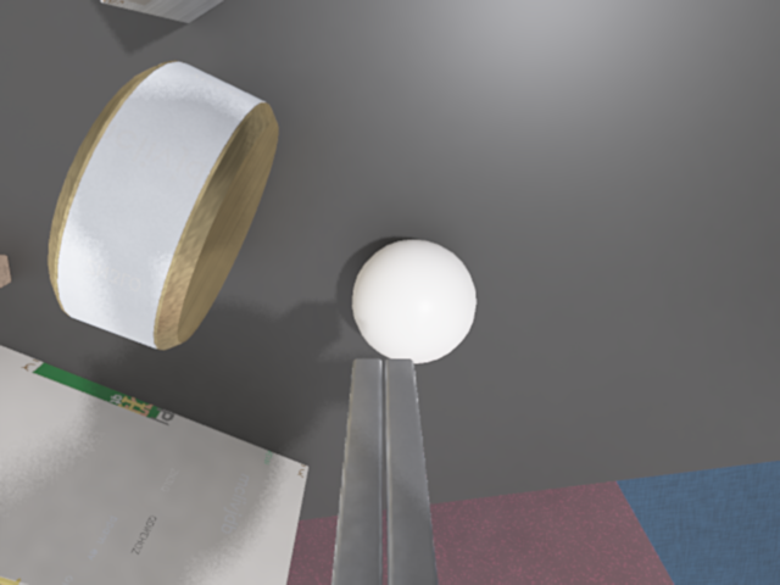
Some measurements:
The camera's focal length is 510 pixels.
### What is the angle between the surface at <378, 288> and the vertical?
39°

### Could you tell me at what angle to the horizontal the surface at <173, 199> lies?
25°

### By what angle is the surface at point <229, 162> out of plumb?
30°

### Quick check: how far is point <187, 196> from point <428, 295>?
8.4 cm

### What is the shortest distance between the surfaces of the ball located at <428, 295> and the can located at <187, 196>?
4.6 cm

